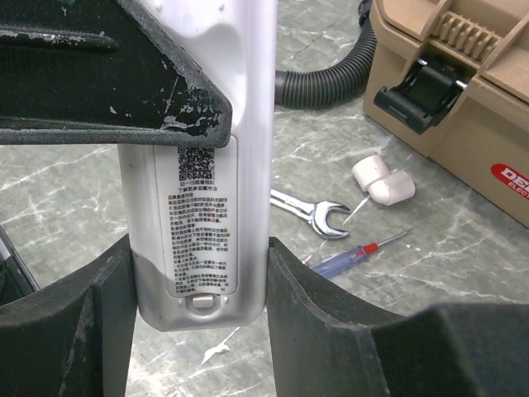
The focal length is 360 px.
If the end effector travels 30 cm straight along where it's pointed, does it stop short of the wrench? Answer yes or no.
no
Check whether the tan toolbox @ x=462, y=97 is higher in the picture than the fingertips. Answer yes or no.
Yes.
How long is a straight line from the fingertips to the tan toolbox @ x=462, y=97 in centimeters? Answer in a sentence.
Measured at the fingertips, my distance to the tan toolbox is 28.8 cm.
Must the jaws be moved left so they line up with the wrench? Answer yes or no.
no
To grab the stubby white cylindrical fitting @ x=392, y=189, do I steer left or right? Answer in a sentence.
With the gripper as reference, the stubby white cylindrical fitting @ x=392, y=189 sits to the right.
